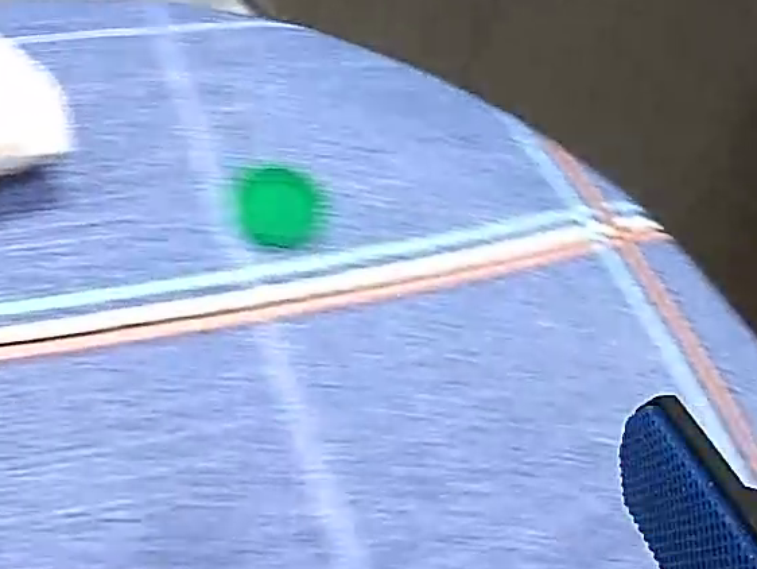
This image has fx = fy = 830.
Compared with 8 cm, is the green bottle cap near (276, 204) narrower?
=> yep
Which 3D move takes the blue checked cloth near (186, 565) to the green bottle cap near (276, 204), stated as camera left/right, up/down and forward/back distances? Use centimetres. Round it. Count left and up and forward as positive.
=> (-2, 11, 10)
